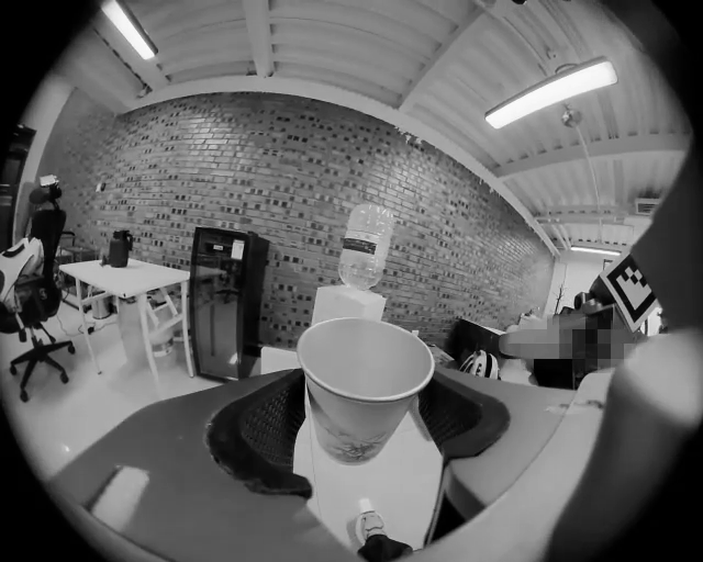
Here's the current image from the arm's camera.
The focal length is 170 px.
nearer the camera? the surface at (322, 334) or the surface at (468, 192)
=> Should be the surface at (322, 334).
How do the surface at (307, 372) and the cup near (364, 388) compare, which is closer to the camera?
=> The surface at (307, 372) sits closer.
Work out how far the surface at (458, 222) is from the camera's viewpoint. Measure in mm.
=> Roughly 1577 mm.
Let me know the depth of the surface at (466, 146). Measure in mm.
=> The surface at (466, 146) sits about 1482 mm away.
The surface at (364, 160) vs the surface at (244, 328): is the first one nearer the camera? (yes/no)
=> no
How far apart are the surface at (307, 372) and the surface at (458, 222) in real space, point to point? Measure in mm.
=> I get 2027 mm.
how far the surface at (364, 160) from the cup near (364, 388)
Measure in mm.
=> Roughly 1598 mm in a straight line.
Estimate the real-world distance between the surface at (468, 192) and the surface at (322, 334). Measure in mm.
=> Around 2247 mm, point to point.
